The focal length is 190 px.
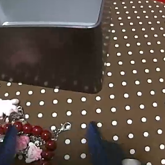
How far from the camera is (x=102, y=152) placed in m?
0.087

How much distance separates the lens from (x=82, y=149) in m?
0.131

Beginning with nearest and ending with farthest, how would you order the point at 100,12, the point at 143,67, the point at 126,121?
the point at 100,12 → the point at 126,121 → the point at 143,67

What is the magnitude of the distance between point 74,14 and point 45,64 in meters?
0.092

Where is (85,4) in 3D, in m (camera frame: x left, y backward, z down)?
(-0.005, -0.190, -0.083)

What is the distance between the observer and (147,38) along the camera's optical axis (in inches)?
7.60

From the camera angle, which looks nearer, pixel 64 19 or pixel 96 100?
pixel 96 100

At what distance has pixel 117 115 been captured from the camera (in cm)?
14.5

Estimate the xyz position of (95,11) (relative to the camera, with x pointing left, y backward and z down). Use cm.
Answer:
(-1.6, -19.5, -7.7)

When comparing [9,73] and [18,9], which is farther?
[18,9]

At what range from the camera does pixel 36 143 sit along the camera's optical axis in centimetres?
12.9

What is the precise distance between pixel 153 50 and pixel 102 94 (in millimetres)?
76

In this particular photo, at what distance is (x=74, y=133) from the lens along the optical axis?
13.8cm

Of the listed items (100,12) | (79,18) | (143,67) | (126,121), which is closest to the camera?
(100,12)

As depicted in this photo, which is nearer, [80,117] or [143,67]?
[80,117]

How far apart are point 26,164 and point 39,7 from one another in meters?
0.168

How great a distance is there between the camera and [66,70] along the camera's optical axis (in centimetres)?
14.0

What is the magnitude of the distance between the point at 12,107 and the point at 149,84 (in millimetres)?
120

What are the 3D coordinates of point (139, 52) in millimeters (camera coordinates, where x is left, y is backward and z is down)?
(-59, -183, -30)

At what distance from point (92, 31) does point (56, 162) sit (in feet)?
0.303

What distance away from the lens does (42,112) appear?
151 millimetres

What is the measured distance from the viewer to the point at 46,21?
0.717ft

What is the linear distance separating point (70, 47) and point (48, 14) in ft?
0.366
